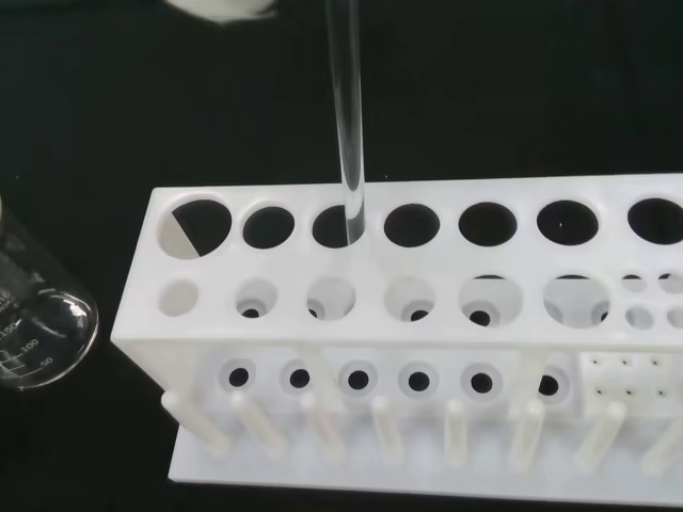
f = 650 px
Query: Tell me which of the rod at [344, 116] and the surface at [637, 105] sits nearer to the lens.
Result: The rod at [344, 116].
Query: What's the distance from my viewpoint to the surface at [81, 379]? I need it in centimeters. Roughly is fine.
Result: 33cm.
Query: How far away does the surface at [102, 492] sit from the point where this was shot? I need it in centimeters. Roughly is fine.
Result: 30cm.
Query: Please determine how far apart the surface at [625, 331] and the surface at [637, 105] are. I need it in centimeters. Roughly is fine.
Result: 21cm.
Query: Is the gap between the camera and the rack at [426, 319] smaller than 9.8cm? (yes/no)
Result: No.
